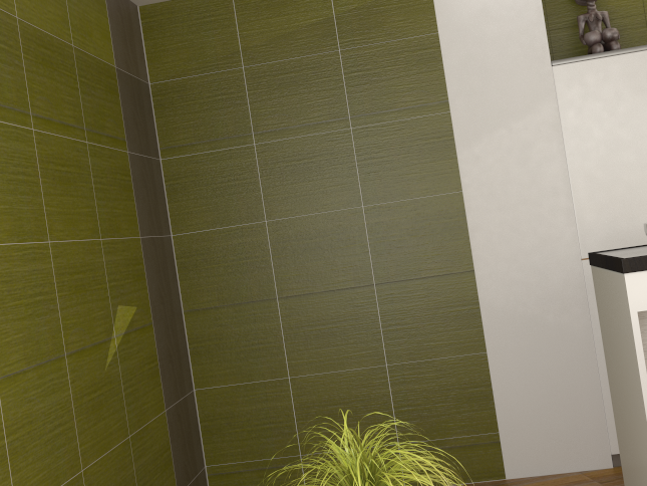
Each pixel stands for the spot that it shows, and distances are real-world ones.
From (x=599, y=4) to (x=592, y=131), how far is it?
2.92 feet

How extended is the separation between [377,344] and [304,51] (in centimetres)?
159

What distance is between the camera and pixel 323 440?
15.5 feet

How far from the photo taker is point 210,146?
15.6 ft

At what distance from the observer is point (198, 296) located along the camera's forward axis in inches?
188

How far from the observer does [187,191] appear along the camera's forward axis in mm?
4768

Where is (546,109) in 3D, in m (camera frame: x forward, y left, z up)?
(4.55, -1.13, 0.68)

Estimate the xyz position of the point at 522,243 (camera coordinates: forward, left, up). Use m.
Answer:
(4.58, -1.02, 0.00)

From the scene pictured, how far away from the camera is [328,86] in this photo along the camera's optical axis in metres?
4.67

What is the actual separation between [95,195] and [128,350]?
0.70 metres

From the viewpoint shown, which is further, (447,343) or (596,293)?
(447,343)

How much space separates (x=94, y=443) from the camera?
337cm

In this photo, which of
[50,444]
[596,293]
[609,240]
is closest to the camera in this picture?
[50,444]

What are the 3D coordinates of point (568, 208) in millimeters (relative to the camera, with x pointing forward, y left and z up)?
(4549, -1244, 177)

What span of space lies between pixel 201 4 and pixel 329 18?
699mm

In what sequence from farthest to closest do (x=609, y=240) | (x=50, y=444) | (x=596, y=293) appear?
(x=609, y=240)
(x=596, y=293)
(x=50, y=444)

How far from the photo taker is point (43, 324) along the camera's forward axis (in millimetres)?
3075

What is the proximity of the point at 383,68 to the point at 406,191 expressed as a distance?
650 millimetres

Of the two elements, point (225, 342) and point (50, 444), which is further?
point (225, 342)

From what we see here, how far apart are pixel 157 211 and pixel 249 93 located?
2.60 ft

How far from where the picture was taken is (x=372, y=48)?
4.64m

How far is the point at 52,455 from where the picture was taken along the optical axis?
3.00 meters
